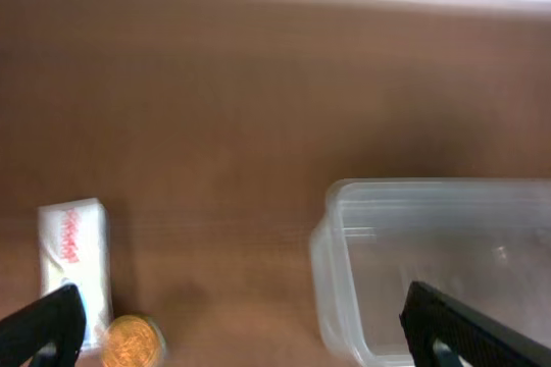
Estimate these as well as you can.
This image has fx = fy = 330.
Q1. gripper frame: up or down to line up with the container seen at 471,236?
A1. Shift down.

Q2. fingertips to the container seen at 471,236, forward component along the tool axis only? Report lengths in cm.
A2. Approximately 23.0 cm.

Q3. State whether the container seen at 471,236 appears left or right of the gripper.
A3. Right, judging by the image.

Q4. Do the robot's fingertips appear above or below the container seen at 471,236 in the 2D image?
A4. In the 2D image, the robot's fingertips are below the container seen at 471,236.

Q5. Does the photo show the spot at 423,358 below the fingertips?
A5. Yes.

